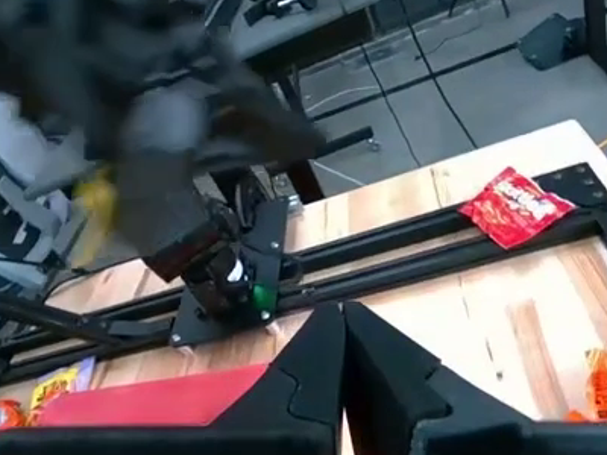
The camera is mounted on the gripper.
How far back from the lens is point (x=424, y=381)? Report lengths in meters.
Approx. 0.068 meters.
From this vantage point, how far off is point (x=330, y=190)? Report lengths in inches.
Approx. 87.0 inches.
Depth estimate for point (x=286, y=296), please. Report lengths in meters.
Approx. 0.506 meters.
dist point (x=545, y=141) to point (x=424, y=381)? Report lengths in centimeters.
Approx. 55.8 centimeters.
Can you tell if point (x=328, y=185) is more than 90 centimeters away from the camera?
Yes.
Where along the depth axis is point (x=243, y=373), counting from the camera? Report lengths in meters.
Approx. 0.386 meters.
